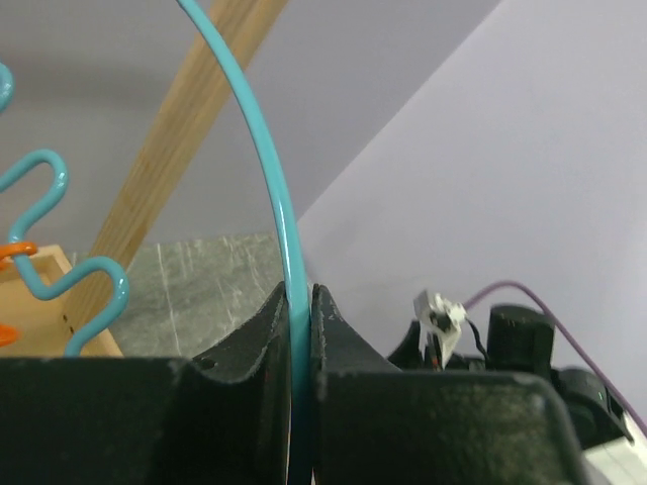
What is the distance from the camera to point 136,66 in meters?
0.445

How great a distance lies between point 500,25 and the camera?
729 millimetres

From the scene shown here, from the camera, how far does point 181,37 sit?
447mm

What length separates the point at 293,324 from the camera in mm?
105

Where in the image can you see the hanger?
(265, 152)

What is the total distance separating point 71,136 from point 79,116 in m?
0.031

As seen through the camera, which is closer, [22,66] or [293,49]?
[22,66]

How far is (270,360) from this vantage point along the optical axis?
7.9 cm

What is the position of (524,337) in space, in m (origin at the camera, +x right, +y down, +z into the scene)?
(0.224, 0.103, 0.437)

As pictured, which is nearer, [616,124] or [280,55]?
[280,55]

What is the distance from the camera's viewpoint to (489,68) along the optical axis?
0.748 metres

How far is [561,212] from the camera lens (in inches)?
27.73

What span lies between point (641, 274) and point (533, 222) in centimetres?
18.3

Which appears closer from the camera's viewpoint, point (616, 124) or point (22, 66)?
point (22, 66)

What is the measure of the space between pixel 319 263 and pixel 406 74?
0.493m

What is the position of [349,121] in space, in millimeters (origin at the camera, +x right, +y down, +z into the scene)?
(54, -248, 796)

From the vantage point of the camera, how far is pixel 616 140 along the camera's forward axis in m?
0.648

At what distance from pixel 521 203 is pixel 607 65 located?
10.12 inches
